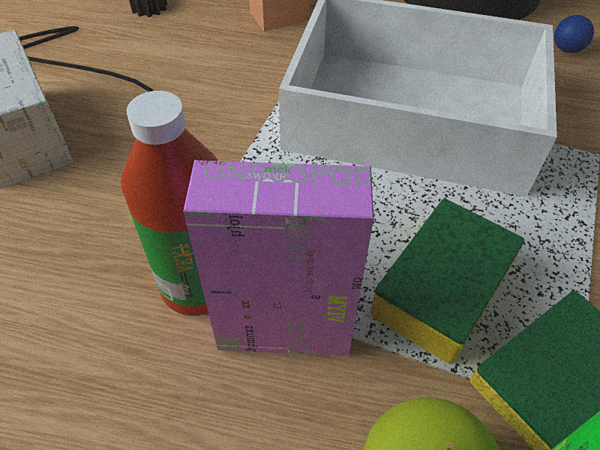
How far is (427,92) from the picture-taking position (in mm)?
588

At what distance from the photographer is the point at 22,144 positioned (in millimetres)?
485

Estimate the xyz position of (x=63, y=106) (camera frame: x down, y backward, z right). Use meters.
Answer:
(-0.124, -0.577, -0.246)

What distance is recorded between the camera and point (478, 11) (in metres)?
0.660

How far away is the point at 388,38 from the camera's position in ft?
1.942

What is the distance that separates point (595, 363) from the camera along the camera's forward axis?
0.378m

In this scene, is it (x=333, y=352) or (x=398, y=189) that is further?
(x=398, y=189)

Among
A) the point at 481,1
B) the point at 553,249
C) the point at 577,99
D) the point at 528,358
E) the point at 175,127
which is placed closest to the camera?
the point at 175,127

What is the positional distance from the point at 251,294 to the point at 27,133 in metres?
0.276

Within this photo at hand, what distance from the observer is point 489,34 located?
0.559 m

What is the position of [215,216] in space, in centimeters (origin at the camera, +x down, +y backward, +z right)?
(-0.4, -28.3, -4.3)

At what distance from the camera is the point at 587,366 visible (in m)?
0.377

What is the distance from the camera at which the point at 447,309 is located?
38.7cm

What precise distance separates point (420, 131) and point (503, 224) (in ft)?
0.358

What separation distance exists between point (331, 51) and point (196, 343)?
368 millimetres

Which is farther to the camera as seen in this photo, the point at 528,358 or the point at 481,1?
the point at 481,1

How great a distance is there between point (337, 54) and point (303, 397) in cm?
39.2

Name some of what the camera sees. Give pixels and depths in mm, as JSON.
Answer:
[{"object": "ball", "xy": [574, 34], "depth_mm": 612}, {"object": "box", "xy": [280, 252], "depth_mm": 306}]
